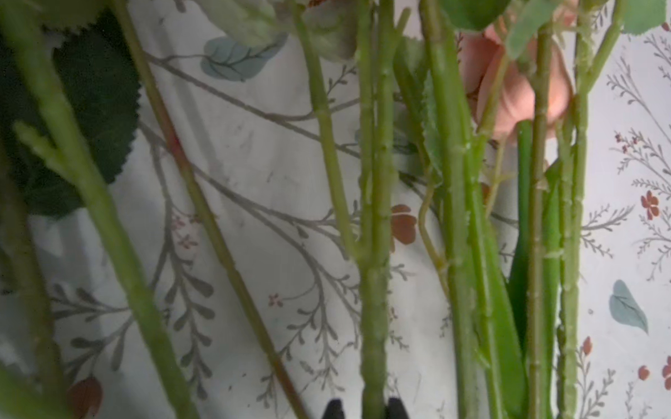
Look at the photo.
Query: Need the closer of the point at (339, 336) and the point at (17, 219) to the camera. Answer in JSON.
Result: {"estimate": "point at (17, 219)"}
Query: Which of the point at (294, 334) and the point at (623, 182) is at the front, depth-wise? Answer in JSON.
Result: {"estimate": "point at (294, 334)"}
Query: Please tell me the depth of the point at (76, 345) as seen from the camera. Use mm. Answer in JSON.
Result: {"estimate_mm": 101}
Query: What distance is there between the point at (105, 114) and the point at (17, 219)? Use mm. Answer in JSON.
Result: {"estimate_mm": 31}
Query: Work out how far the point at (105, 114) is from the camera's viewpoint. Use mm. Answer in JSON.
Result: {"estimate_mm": 106}
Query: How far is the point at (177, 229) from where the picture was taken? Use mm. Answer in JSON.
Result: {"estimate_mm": 111}
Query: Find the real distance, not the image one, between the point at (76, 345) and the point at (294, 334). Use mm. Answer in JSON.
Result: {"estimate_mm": 56}
